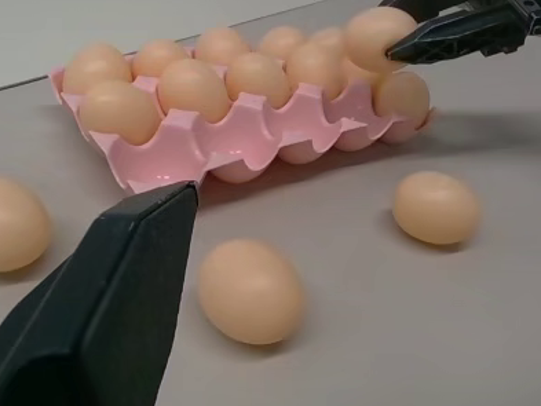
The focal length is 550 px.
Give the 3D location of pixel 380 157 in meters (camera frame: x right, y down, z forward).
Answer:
(0.075, -0.031, 0.365)

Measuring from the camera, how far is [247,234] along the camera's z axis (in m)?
0.286

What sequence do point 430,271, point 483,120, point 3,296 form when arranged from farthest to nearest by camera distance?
point 483,120 > point 430,271 > point 3,296

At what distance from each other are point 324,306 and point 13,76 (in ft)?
0.899

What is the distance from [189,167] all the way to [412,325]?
0.143 m

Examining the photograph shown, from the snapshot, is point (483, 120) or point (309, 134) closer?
point (309, 134)

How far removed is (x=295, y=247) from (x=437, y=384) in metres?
0.097

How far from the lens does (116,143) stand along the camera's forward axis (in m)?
0.286

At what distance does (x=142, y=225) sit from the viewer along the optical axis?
0.080 meters

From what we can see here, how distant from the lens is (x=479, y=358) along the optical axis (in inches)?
9.38

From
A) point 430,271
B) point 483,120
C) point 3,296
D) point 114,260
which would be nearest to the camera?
point 114,260

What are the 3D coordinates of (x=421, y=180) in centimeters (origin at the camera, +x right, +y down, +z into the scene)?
(8.3, -1.2, 29.0)

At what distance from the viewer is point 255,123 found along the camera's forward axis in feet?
1.055

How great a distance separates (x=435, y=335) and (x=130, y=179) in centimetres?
16.7

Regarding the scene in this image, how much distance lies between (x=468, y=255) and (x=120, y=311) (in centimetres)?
25.9

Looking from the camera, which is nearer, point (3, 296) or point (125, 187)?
point (3, 296)

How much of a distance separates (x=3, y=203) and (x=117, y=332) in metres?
0.190

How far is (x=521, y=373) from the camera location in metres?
0.234

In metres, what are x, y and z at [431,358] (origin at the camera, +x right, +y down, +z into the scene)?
(0.071, 0.069, 0.235)

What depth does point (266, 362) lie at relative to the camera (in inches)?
8.82

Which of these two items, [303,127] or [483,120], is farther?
[483,120]

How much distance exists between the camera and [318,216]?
12.03 inches

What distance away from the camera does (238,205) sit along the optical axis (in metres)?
0.305
